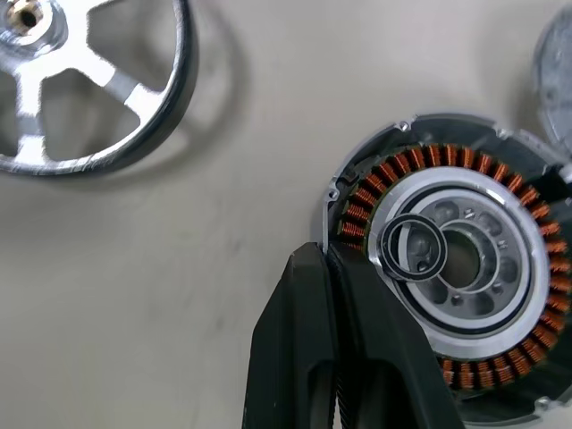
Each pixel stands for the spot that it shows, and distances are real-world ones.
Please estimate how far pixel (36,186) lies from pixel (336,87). roughly 10.6cm
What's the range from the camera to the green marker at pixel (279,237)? No green marker in view, so I can't say.
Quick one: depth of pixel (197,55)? roughly 12.2cm
